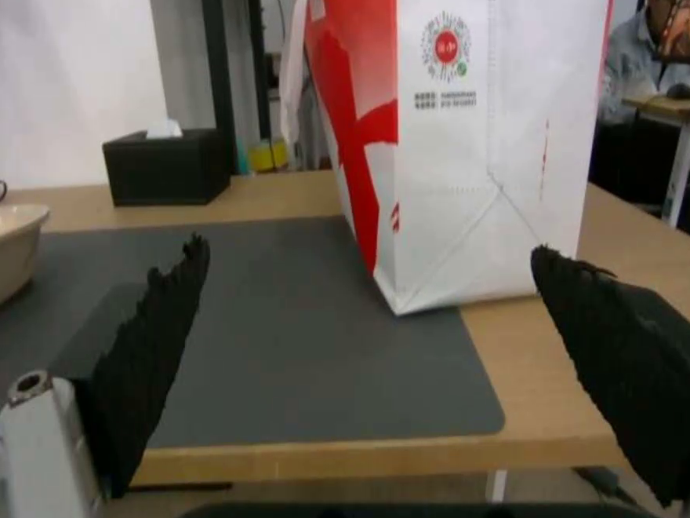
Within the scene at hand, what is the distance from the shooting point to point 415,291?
388 mm

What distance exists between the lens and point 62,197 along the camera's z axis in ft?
2.691

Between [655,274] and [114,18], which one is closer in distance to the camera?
[655,274]

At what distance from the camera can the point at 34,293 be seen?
1.618 feet

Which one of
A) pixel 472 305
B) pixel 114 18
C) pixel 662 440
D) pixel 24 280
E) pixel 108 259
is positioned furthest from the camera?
pixel 114 18

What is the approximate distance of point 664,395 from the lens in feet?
0.265

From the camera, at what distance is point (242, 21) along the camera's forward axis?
1281mm

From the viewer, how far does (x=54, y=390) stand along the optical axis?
2.62 inches

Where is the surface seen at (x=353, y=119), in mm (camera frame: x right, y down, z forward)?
(7, -105, 380)

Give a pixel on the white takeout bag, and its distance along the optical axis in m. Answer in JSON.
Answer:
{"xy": [462, 129], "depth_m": 0.358}

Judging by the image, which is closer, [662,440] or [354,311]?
[662,440]

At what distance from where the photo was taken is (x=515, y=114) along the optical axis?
1.184 feet

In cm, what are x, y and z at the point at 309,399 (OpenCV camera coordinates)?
(-3.1, 9.0, 32.9)

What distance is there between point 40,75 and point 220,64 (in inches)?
15.60

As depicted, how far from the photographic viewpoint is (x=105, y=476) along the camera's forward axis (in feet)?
0.249

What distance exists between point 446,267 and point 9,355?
459mm

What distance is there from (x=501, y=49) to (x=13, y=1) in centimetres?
100.6

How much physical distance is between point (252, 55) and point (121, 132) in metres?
0.631
